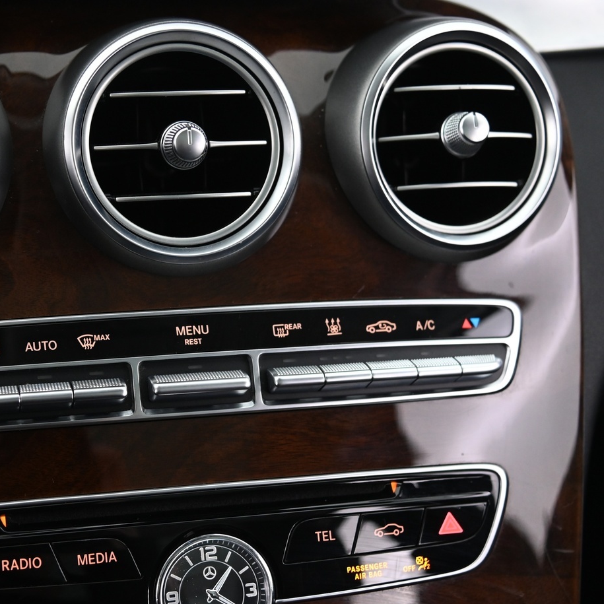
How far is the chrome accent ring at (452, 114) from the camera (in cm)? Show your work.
Edges: (465, 21), (465, 247)
True size ≈ 7.8 cm
Apparent size = 247 - 21 = 226 px
Focal length ≈ 1190 px
Depth = focal length · true size / apparent size = 1190 · 7.8 / 226 = 41.1 cm
